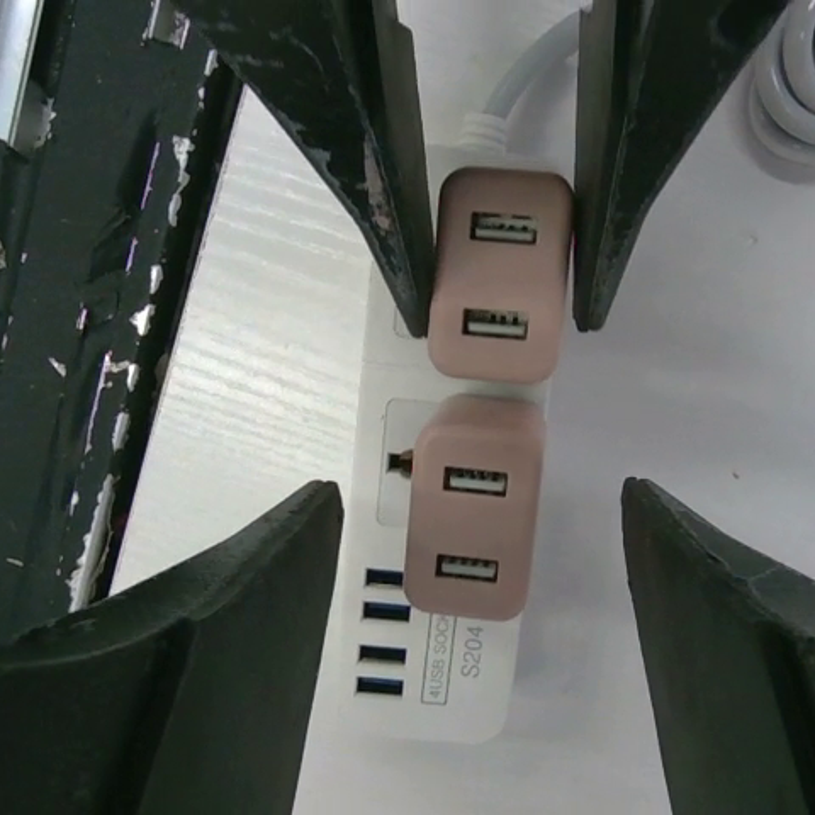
Operator: Is the white power strip near (x=416, y=666) sitting left or right of the fingertips? Use a full sentence.
Robot: To grasp the white power strip near (x=416, y=666), the jaws have to slide left.
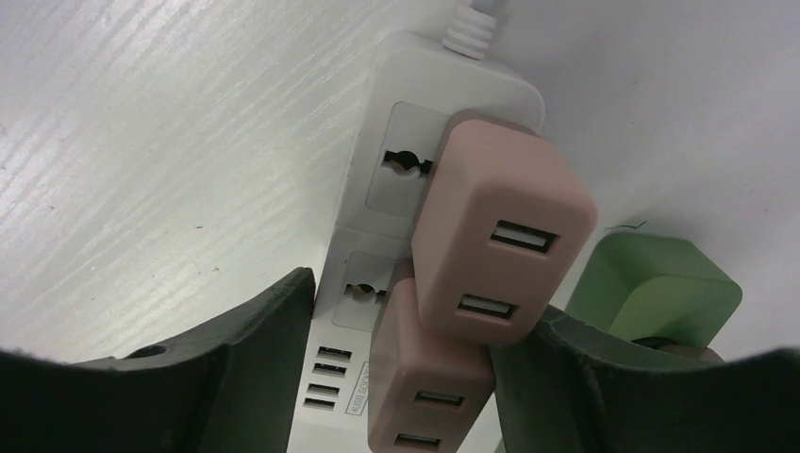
Operator: Is the pink USB plug near (x=507, y=221) sitting left or right of the fingertips? Use a full sentence.
Robot: To grasp the pink USB plug near (x=507, y=221), the jaws have to slide right.
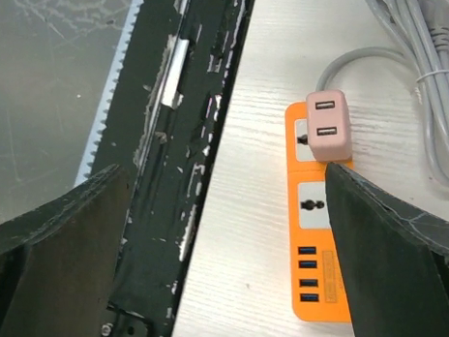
Operator: Is the plug near (x=326, y=106) sitting left or right of the fingertips? Use a full sentence.
Robot: To grasp the plug near (x=326, y=106), the jaws have to slide right.
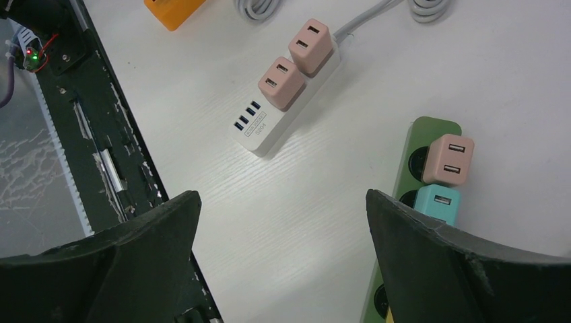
Operator: Is the white power strip near (x=258, y=134) sitting left or right of the fingertips? Use a full sentence.
Robot: To grasp the white power strip near (x=258, y=134), the jaws have to slide left.
